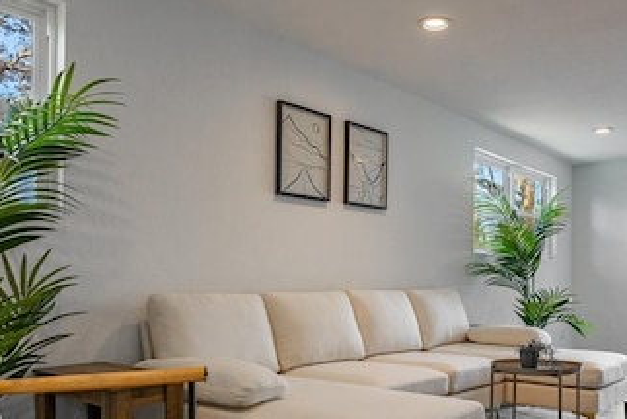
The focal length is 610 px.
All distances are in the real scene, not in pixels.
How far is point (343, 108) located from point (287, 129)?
1.88 ft

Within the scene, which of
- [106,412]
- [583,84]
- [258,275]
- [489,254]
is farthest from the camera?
[489,254]

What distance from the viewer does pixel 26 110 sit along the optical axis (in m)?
2.45

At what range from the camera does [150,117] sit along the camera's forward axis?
3129mm

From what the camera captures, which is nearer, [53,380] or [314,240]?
[53,380]

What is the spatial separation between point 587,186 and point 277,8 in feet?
16.2

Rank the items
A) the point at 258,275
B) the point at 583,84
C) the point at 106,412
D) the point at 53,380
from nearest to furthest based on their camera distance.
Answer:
1. the point at 53,380
2. the point at 106,412
3. the point at 258,275
4. the point at 583,84

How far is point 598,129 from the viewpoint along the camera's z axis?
549 cm

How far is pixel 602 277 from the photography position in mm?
6637

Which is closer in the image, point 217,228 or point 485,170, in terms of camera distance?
point 217,228

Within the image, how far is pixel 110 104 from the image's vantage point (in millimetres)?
2784

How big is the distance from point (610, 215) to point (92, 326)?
5844 mm

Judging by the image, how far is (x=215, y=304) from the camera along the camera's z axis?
303 centimetres

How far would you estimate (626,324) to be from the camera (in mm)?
6361

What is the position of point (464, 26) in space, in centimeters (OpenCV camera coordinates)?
(84, -99, 343)

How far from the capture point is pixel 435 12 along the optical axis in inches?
129

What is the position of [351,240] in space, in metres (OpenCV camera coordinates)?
(0.27, 0.22, 4.16)

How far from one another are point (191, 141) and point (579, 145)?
4.40 metres

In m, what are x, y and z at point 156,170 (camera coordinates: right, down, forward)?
(-0.74, -0.17, 3.13)

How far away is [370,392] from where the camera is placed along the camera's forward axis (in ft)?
8.00

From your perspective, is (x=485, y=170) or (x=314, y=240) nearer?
(x=314, y=240)

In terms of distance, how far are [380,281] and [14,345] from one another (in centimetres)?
263

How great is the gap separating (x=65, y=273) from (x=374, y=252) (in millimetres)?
2186
